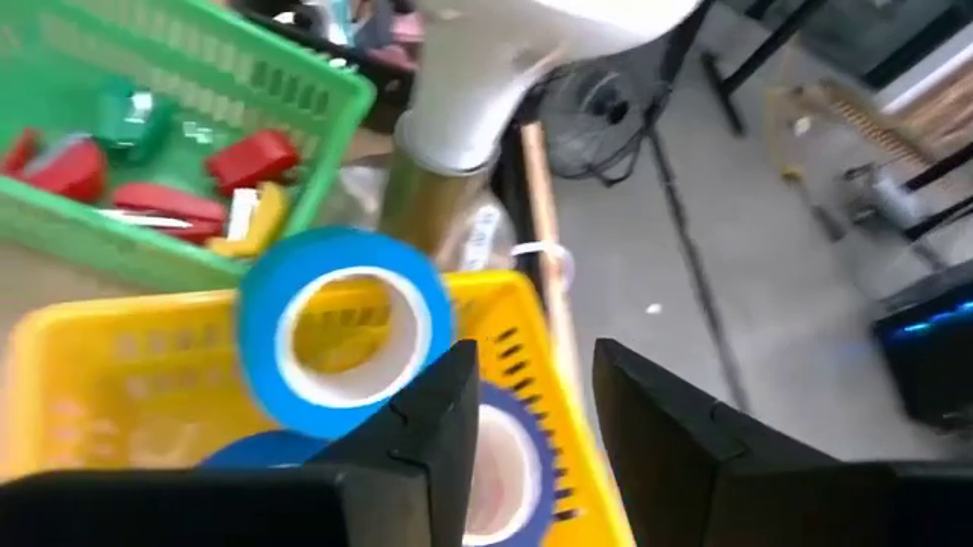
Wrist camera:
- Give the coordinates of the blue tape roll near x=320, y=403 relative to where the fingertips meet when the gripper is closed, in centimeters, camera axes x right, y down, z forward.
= (-5.9, 1.7, 2.6)
